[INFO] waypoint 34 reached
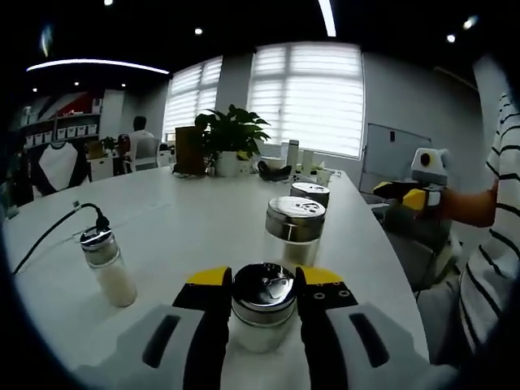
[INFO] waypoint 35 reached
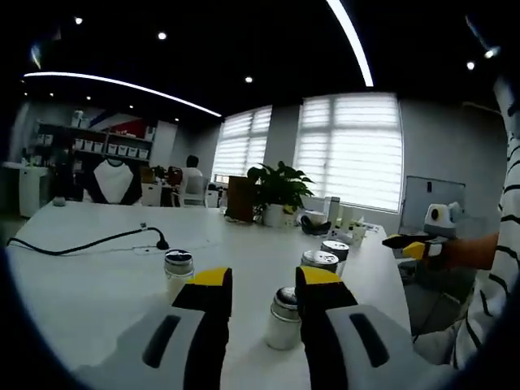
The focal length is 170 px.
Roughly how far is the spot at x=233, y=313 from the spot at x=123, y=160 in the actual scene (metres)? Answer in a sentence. The distance from the spot at x=233, y=313 to the spot at x=123, y=160 is 4.792 m.
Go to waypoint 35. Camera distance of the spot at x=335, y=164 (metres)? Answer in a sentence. The z-distance from the camera to the spot at x=335, y=164 is 2.316 m.
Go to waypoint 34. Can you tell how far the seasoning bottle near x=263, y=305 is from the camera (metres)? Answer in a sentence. From where the picture was taken, the seasoning bottle near x=263, y=305 is about 0.081 m away.
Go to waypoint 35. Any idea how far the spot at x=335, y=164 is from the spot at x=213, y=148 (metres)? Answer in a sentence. The Euclidean distance from the spot at x=335, y=164 to the spot at x=213, y=148 measures 3.268 m.
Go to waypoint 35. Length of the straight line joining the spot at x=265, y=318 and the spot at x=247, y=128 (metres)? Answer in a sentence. Measured in 3D, the distance from the spot at x=265, y=318 to the spot at x=247, y=128 is 3.794 m.
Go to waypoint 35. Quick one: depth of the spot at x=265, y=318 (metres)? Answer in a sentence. The distance from the camera to the spot at x=265, y=318 is 0.218 m.
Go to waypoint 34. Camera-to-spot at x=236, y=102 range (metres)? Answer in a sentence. The estimated depth of the spot at x=236, y=102 from the camera is 2.435 m.
